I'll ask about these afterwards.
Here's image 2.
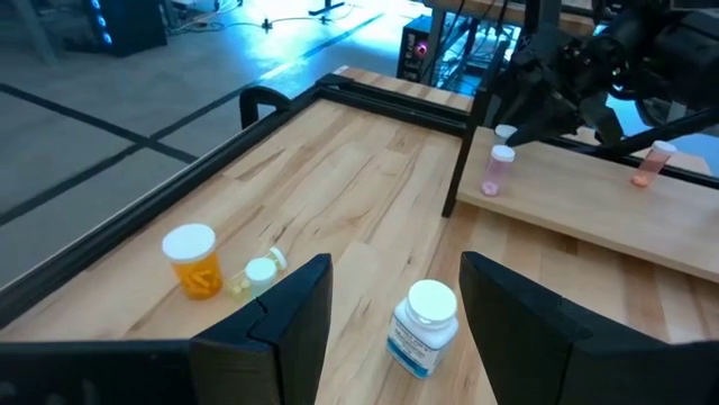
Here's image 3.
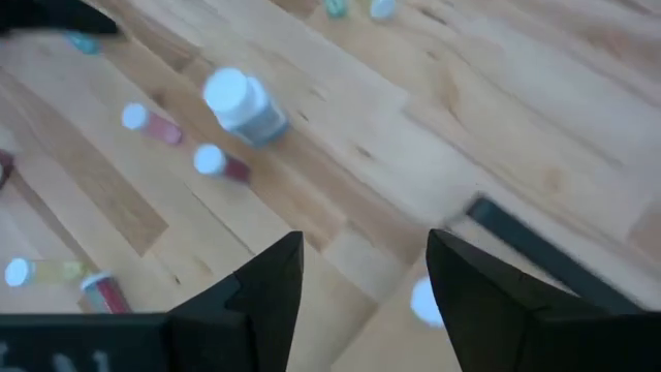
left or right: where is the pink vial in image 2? Right
